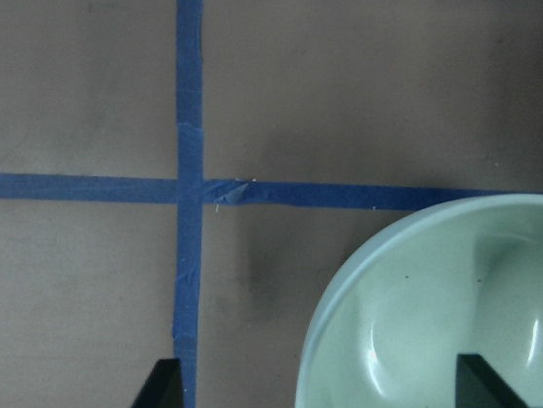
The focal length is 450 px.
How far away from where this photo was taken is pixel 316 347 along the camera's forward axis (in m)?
0.153

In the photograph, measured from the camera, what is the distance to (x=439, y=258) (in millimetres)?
189

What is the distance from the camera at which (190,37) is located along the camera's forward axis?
173 mm

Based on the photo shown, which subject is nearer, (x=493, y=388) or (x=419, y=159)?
(x=493, y=388)

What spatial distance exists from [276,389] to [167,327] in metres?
0.056

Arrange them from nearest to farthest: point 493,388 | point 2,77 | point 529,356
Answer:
point 493,388 → point 2,77 → point 529,356

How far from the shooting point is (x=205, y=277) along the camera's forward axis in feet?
0.624

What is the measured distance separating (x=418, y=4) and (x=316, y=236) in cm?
10.1

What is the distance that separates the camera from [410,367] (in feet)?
0.654

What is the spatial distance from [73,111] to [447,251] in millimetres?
161

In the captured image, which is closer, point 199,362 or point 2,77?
point 2,77

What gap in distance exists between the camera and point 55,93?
0.570 ft

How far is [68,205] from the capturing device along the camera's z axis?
181 mm

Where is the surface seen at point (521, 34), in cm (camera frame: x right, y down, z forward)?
(10.2, -6.9, 18.0)

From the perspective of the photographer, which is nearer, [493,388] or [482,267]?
[493,388]

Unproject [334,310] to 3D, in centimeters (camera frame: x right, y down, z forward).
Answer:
(2.3, 3.9, 16.4)

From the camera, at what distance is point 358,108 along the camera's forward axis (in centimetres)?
18.1

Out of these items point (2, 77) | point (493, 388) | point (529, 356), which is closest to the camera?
point (493, 388)

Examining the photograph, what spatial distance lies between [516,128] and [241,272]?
0.131m

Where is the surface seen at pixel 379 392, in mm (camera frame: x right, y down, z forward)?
(48, 83, 198)

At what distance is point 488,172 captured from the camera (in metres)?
0.190

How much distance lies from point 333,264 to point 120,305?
9.1 centimetres

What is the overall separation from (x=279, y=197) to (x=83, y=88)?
8.6 cm
